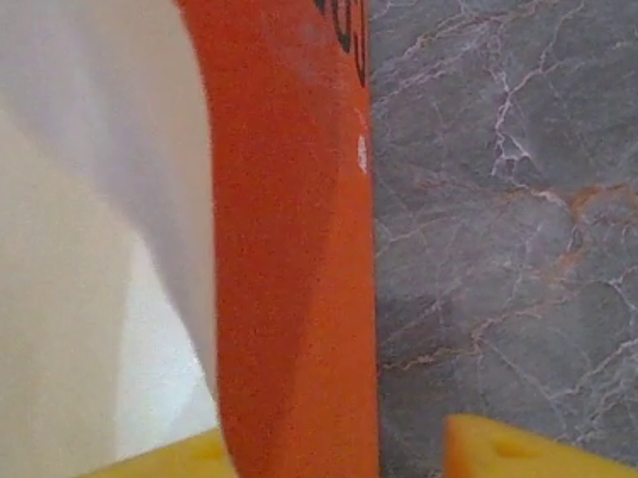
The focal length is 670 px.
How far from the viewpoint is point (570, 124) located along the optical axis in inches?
6.03

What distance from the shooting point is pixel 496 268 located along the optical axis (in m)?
0.150

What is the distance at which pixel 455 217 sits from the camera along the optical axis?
15.3 cm

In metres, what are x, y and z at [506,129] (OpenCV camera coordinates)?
(0.045, -0.026, 0.155)

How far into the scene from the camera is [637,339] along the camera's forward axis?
0.145m

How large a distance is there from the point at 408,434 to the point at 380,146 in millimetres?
66

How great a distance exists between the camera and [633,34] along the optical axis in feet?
0.507

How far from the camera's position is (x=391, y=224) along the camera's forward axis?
154 mm

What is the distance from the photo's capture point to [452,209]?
0.503ft

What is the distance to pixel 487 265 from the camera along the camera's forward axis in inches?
5.92

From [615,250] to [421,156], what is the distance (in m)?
0.049

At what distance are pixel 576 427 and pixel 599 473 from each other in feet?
0.255

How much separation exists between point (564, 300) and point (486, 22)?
7.0 centimetres

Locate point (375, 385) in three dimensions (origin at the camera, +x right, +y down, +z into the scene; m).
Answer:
(0.012, 0.031, 0.144)

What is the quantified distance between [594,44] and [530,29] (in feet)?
0.053

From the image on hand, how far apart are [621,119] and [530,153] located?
2.4 centimetres

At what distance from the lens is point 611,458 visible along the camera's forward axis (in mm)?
142

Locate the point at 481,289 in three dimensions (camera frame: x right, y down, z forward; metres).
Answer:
(0.037, 0.011, 0.150)
